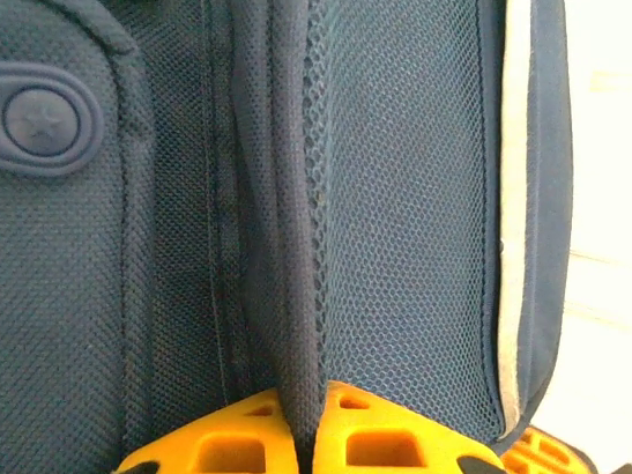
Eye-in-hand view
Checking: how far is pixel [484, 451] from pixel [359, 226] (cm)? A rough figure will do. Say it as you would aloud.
five centimetres
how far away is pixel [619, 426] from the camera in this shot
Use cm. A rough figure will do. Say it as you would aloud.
fifty-seven centimetres
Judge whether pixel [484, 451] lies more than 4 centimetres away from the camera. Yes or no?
yes
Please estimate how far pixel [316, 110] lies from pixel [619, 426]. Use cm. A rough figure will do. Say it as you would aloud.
sixty-eight centimetres
